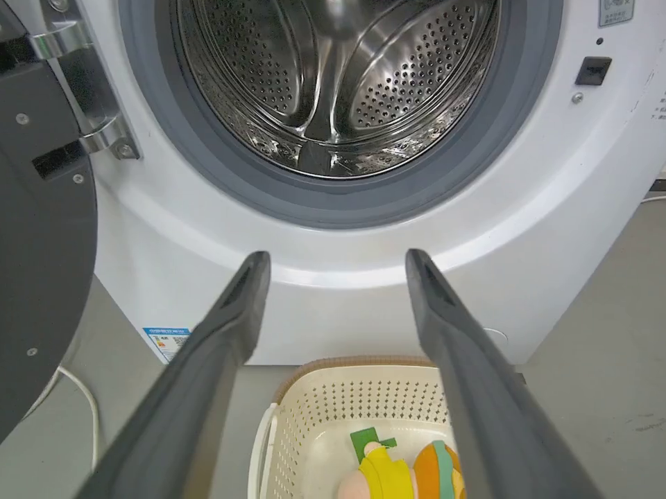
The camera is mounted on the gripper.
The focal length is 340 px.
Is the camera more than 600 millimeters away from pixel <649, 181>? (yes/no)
no
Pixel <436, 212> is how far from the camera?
~36.6 centimeters
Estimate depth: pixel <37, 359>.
~29.9 centimeters
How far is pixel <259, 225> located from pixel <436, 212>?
~19.8 centimeters
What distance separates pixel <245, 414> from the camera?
~54.9 centimeters
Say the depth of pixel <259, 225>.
~38.8 centimeters
